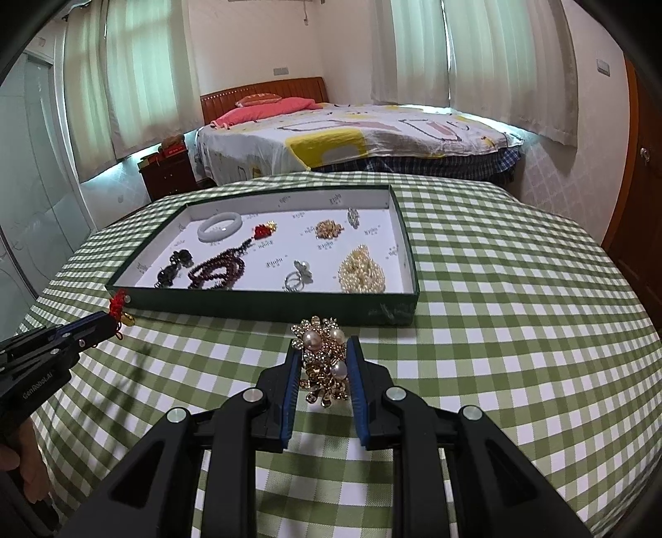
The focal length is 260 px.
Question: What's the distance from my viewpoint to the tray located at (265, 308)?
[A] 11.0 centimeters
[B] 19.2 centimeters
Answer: [B]

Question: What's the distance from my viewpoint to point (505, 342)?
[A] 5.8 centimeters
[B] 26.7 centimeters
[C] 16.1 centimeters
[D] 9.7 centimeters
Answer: [C]

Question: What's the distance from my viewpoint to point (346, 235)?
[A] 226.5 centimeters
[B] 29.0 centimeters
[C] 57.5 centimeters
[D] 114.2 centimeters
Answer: [B]

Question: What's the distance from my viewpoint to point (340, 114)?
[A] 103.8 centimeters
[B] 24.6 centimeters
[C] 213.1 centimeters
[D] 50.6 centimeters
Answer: [A]

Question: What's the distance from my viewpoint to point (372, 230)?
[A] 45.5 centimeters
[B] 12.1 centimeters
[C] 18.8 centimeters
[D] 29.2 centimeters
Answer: [D]

